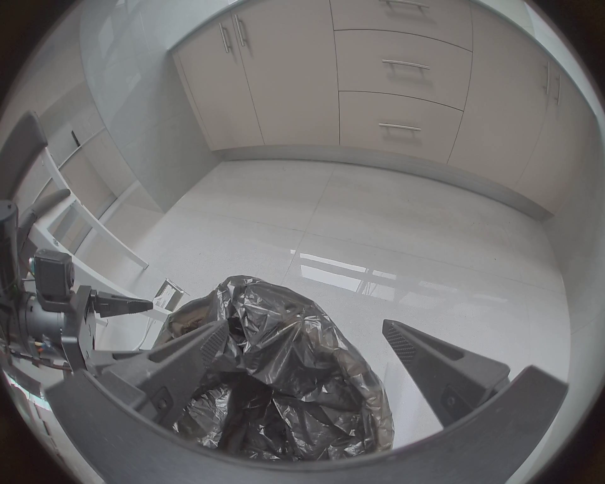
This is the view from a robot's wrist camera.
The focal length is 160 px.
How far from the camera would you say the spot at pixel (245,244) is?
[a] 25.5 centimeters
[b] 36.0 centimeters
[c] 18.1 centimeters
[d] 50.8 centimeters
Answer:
[d]
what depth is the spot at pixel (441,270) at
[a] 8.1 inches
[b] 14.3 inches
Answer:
[b]
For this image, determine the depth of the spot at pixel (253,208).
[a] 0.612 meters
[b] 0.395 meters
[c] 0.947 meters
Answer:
[a]
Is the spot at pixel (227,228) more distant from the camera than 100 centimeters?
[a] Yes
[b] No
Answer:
[b]
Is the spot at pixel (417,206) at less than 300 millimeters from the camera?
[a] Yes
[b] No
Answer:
[b]
